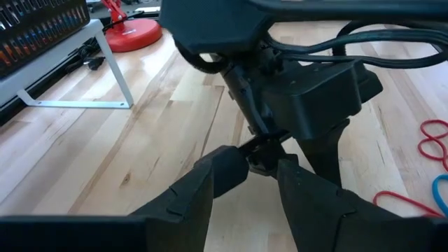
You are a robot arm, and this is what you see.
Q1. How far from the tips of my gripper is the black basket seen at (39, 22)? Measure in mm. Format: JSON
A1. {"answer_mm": 243}

